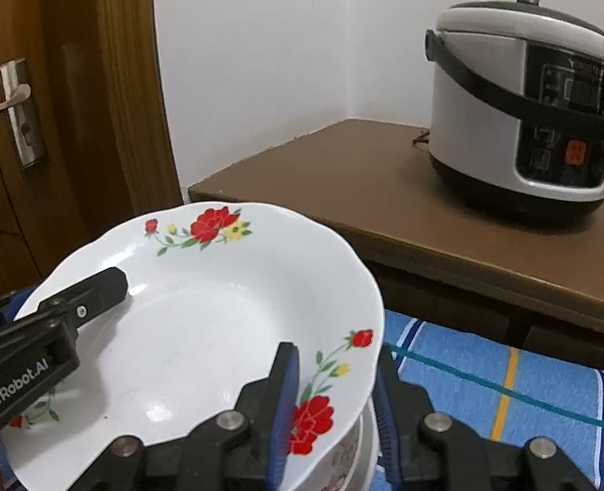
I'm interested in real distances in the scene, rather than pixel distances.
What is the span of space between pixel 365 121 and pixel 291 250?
0.552 meters

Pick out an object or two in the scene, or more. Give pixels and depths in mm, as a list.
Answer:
- blue checked cloth [599, 436]: 137 mm
- rice cooker [525, 104]: 216 mm
- brown worktop [341, 178]: 392 mm

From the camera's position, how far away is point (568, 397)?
0.170 meters

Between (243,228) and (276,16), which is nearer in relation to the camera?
(243,228)

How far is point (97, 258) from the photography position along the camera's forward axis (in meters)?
0.176

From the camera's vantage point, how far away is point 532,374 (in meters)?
0.193

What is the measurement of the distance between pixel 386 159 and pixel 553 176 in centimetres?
23.8

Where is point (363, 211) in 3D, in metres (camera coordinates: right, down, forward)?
(0.057, -0.032, 0.321)

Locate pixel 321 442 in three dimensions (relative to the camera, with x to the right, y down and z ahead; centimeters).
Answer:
(0.4, 5.4, 8.5)

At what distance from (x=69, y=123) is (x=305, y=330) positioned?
0.426 metres

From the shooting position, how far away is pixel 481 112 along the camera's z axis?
249 mm

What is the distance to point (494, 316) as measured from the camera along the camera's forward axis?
25.3 centimetres

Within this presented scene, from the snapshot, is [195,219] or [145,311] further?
[195,219]

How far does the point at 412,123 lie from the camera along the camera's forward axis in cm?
60.9

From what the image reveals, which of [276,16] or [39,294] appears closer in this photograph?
[39,294]

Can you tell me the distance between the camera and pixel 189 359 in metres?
0.146

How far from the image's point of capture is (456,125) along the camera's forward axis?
0.284m

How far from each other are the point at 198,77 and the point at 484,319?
0.388 metres
